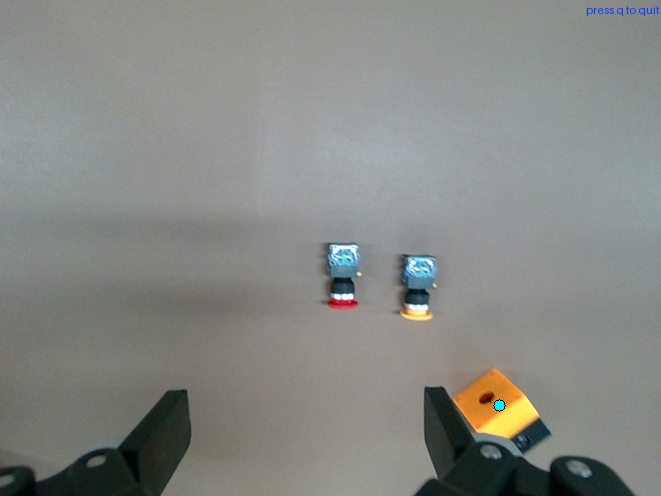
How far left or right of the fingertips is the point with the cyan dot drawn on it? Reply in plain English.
About 8.3 in right.
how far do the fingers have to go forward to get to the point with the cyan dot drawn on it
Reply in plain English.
11.4 in more.
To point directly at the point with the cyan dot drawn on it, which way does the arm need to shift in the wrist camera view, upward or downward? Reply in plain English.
It's down.
